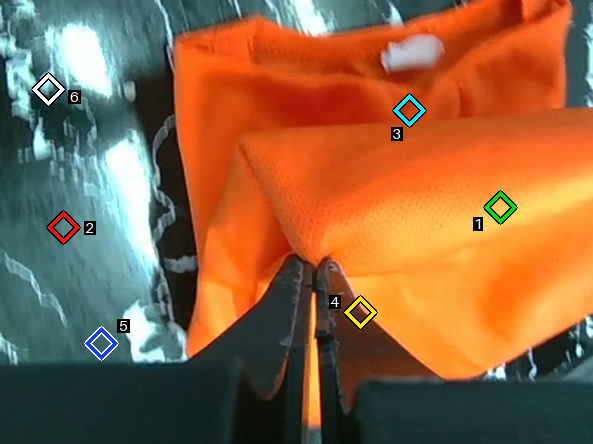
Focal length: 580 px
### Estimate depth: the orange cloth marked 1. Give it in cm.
~16.1 centimetres

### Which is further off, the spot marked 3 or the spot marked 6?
the spot marked 3

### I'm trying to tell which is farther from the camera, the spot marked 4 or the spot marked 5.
the spot marked 5

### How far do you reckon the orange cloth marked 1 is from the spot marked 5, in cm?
~17.2 centimetres

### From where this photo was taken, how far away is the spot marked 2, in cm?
~22.4 centimetres

